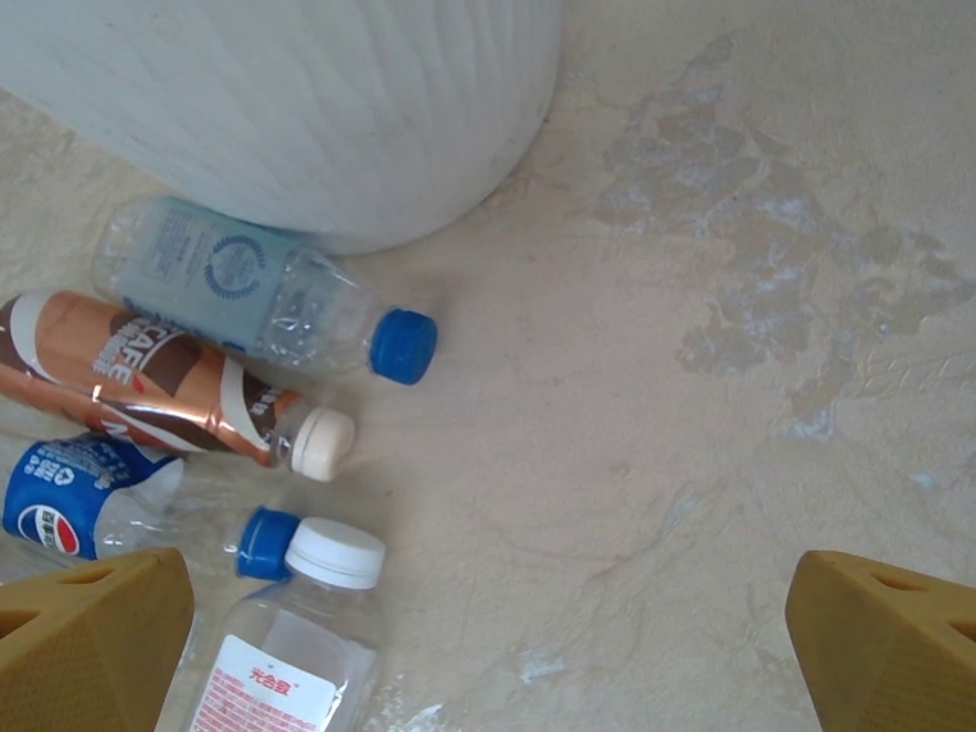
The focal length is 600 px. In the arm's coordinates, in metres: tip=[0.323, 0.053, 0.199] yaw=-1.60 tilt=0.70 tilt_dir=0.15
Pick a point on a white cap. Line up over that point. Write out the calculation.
White cap: at (330, 552)
Where the gripper would land: (551, 523)
Gap right in the picture ~ -0.088 m
Gap up in the picture ~ -0.011 m
Picture right, in the arm's axes = (cos(yaw), sin(yaw)) = (cos(-1.60), sin(-1.60)) = (-0.029, -1.000)
Picture up, in the arm's axes = (-sin(yaw), cos(yaw)) = (1.000, -0.029)
Move = gap right * picture right + gap up * picture up = -0.088 * (-0.029, -1.000) + (-0.011) * (1.000, -0.029) = (-0.008, 0.088) m
Target = tip + move = (0.323, 0.053) + (-0.008, 0.088) = (0.315, 0.141) m
Distance to move = sqrt((-0.008)**2 + 0.088**2) = 0.088 m
Lined up before moving (within 0.02 m)? 0.088 >= 0.02, so no
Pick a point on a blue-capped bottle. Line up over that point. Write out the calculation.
Blue-capped bottle: at (241, 285)
Where the gripper would land: (551, 523)
Gap right in the picture ~ -0.127 m
Gap up in the picture ~ 0.099 m
Picture right, in the arm's axes = (cos(yaw), sin(yaw)) = (cos(-1.60), sin(-1.60)) = (-0.029, -1.000)
Picture up, in the arm's axes = (-sin(yaw), cos(yaw)) = (1.000, -0.029)
Move = gap right * picture right + gap up * picture up = -0.127 * (-0.029, -1.000) + 0.099 * (1.000, -0.029) = (0.103, 0.124) m
Target = tip + move = (0.323, 0.053) + (0.103, 0.124) = (0.426, 0.177) m
Distance to move = sqrt(0.103**2 + 0.124**2) = 0.161 m
Lined up before moving (within 0.02 m)? 0.161 >= 0.02, so no
